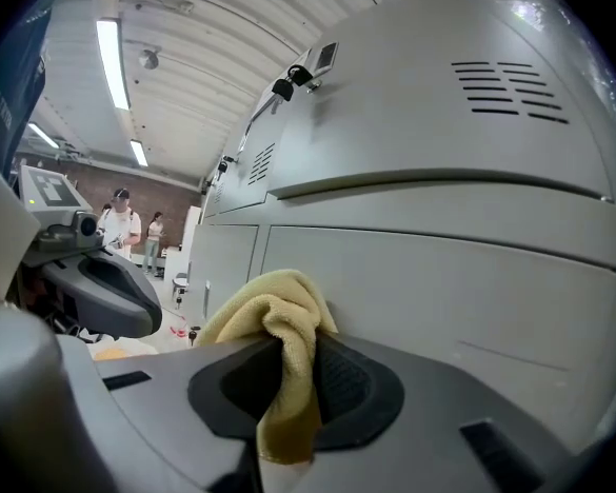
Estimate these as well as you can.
true distance point (432, 284) to point (170, 302): 335.0cm
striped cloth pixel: no striped cloth in view
pixel of the cloth: (276, 320)
camera depth of point (410, 348): 6.6cm
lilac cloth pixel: not in view
